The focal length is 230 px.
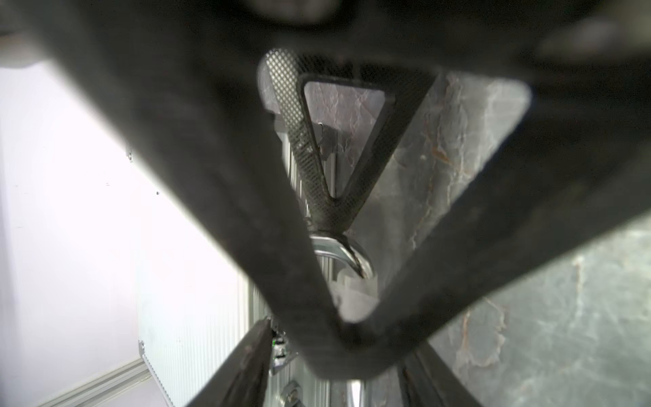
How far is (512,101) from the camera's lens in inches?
3.46

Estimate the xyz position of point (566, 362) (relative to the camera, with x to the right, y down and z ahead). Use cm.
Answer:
(8.7, 5.5, 8.3)

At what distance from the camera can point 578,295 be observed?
0.080m

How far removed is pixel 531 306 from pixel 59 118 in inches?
24.68

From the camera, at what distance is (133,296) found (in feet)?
1.660

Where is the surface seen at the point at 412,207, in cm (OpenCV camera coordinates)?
(4.2, 0.3, 11.4)

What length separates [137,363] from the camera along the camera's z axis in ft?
1.752

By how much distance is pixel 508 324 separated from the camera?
3.67 inches

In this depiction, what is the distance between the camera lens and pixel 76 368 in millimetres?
460

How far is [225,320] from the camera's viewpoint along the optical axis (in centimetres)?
13.5

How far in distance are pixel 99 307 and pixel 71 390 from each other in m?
0.163

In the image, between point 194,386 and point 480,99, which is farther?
point 194,386

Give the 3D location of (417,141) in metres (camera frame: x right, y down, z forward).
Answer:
(0.043, -0.027, 0.111)

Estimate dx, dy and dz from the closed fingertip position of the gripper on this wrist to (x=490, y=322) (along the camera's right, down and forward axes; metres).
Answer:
(0.069, -0.002, 0.002)

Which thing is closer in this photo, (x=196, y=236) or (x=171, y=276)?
(x=196, y=236)

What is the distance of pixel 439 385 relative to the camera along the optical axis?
6.3 cm

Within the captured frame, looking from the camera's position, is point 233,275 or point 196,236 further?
point 196,236

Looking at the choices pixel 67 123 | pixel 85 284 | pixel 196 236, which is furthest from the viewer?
pixel 85 284

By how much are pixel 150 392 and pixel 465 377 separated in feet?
2.248

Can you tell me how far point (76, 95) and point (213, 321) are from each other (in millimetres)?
500

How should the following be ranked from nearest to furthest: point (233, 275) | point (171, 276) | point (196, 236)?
1. point (233, 275)
2. point (196, 236)
3. point (171, 276)

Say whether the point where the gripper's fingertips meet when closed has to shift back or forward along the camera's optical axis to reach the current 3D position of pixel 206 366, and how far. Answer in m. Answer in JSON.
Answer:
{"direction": "forward", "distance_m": 0.057}

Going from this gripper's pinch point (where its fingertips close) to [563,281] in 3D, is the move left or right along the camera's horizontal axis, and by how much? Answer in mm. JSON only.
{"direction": "right", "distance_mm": 85}

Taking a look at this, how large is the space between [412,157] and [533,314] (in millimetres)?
76

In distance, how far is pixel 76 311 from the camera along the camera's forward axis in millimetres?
442

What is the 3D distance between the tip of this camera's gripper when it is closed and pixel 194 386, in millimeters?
142
